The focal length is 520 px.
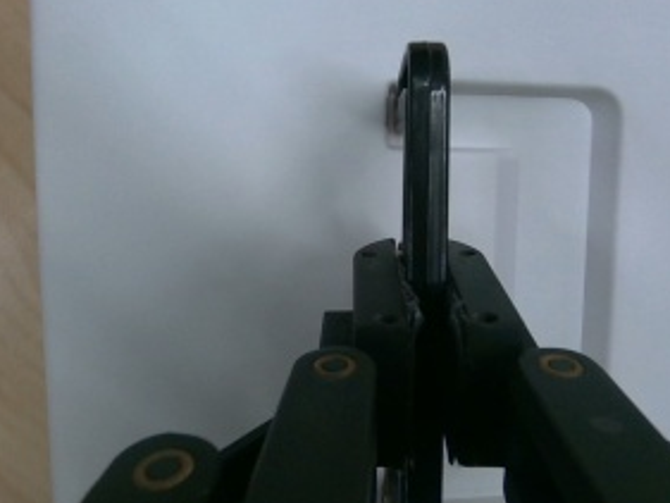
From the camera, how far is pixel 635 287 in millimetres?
158

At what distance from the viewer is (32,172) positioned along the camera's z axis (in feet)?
0.51

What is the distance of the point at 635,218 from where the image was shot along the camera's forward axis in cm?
15.6

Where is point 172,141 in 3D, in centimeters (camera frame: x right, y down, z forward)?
(-4.7, -3.2, 15.3)

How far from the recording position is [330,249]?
0.16 m

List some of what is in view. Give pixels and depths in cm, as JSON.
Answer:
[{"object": "lid", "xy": [211, 227], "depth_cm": 15.6}]

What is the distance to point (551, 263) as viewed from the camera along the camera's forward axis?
0.522ft

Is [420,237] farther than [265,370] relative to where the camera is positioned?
No

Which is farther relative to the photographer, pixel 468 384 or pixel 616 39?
pixel 616 39

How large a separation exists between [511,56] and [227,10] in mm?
84

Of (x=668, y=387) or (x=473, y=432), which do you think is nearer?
(x=473, y=432)

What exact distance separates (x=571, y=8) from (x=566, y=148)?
41 mm

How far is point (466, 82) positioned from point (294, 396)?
118 mm

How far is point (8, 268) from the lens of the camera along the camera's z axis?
0.16 meters

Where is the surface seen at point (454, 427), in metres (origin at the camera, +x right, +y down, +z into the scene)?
(0.018, 0.027, 0.079)

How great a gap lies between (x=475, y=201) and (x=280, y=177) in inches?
2.34

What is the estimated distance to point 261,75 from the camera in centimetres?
15.2

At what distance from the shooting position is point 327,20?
151mm
